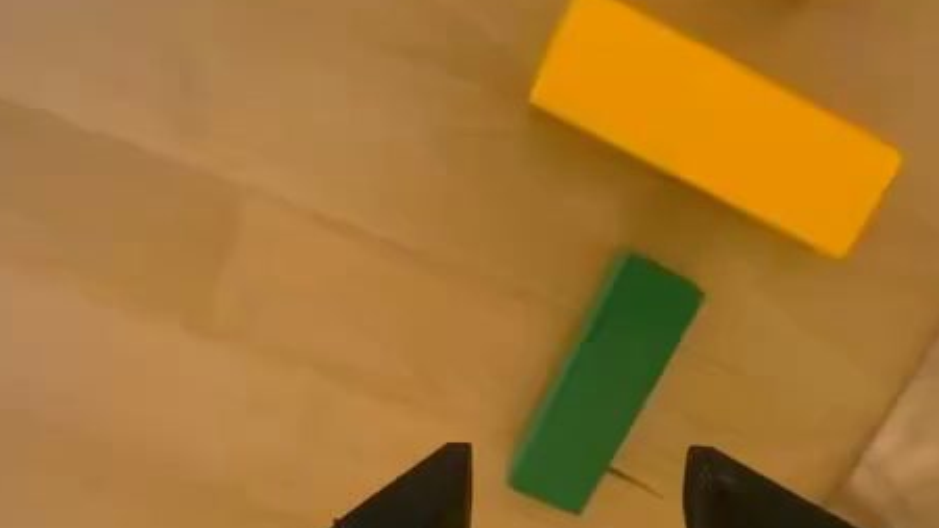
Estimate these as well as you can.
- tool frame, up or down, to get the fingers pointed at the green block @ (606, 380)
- Down.
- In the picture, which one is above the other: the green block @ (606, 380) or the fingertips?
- The green block @ (606, 380).
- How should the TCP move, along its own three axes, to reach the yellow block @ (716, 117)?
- Right: 4.2 cm, up: 5.4 cm, forward: 9.5 cm.
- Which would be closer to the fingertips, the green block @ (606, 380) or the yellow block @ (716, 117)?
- The green block.
